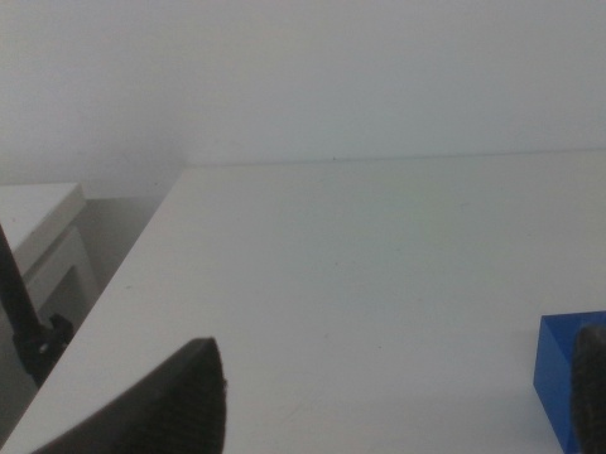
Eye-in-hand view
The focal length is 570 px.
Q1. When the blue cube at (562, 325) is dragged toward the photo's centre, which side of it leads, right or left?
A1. Left

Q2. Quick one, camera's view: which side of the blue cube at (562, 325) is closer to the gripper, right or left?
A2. Left

